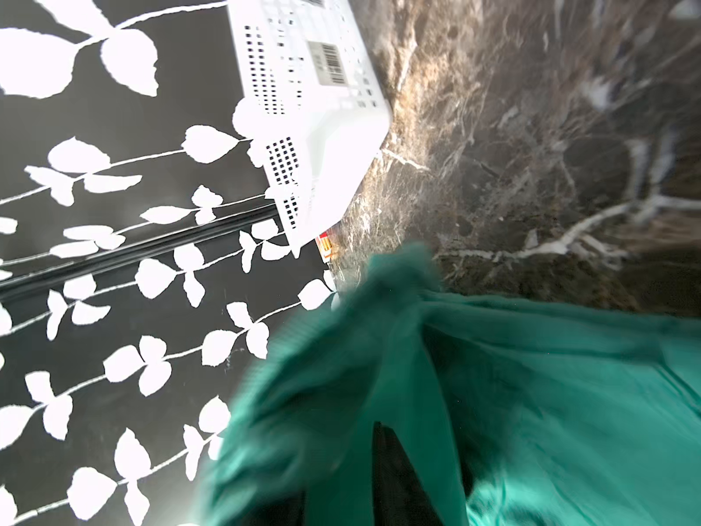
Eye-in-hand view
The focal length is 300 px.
Operator: Forward gap along the tool axis between gripper tips and the white plastic basket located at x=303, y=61? (Unit: mm) Just the number.
Robot: 228
Operator: how do i move the hand so it points straight at the white plastic basket, left/right and up/down
(Unit: mm) Just the number. Use signs: + is right and up.
Robot: [-29, 122]
